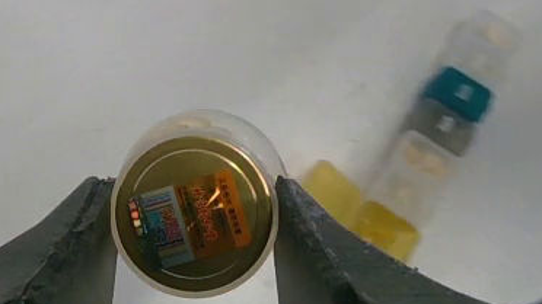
Q1. What depth would a depth sensor at the camera report for the teal box located at column 450, row 86? Round it.
A1. 15 in.

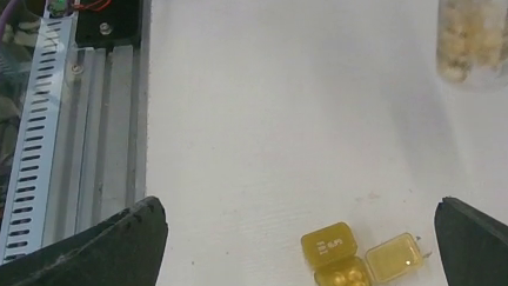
Q2. What depth would a depth sensor at the camera report for the yellow box located at column 332, row 244? Round it.
A2. 14 in.

